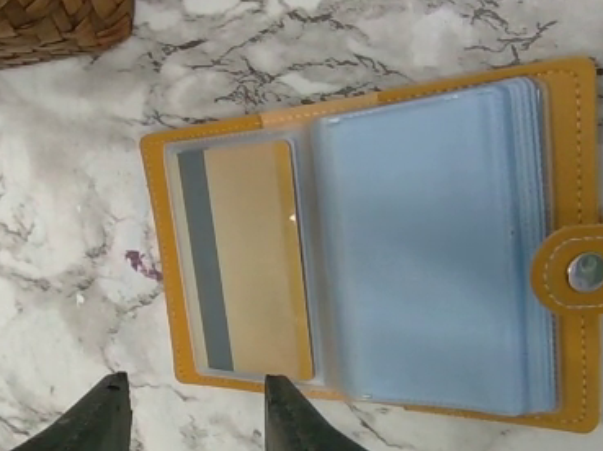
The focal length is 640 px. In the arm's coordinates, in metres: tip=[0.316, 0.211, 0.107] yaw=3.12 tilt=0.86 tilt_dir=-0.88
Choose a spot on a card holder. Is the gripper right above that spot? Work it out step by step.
Card holder: pixel (381, 247)
Going straight down, the gripper lands at: (353, 313)
Gap right in the picture ≈ 0.010 m
Gap up in the picture ≈ 0.022 m
Picture right, in the arm's axes = (cos(yaw), sin(yaw)) = (cos(3.12), sin(3.12)) = (-1.000, 0.022)
Picture up, in the arm's axes = (-sin(yaw), cos(yaw)) = (-0.022, -1.000)
Move = gap right × picture right + gap up × picture up = 0.010 × (-1.000, 0.022) + 0.022 × (-0.022, -1.000) = (-0.010, -0.022) m
New position = tip + move = (0.316, 0.211) + (-0.010, -0.022) = (0.306, 0.189) m
Length of the move = √((-0.010)² + (-0.022)²) = 0.024 m
Lined up (within 0.02 m)? 0.024 ≥ 0.02, so no
